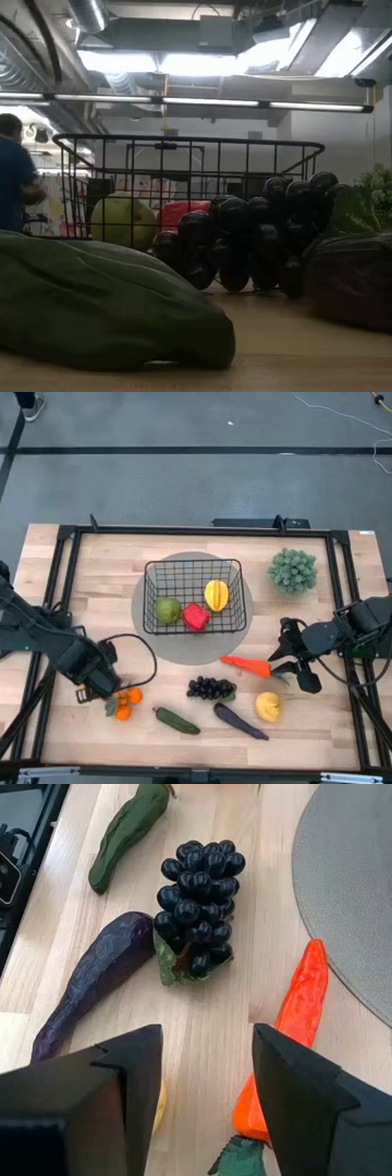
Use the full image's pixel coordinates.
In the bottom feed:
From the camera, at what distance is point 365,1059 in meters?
0.244

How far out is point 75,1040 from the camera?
10.93 inches

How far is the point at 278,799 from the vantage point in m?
0.357

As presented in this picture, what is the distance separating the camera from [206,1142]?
23.4 centimetres

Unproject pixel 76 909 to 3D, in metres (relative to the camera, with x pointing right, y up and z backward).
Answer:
(-0.118, 0.069, -0.335)

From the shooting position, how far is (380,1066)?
24.1cm

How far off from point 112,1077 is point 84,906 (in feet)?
1.003

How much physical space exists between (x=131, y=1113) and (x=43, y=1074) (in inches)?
0.85

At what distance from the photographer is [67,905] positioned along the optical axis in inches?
13.36

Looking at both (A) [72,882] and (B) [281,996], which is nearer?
(B) [281,996]

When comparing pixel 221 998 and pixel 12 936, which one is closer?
pixel 221 998

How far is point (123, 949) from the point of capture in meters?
0.270

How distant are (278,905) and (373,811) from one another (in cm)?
13.1

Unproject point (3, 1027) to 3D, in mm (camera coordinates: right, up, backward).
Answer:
(-170, -41, -292)

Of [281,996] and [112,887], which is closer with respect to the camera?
[281,996]

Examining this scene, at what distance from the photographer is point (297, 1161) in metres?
0.078
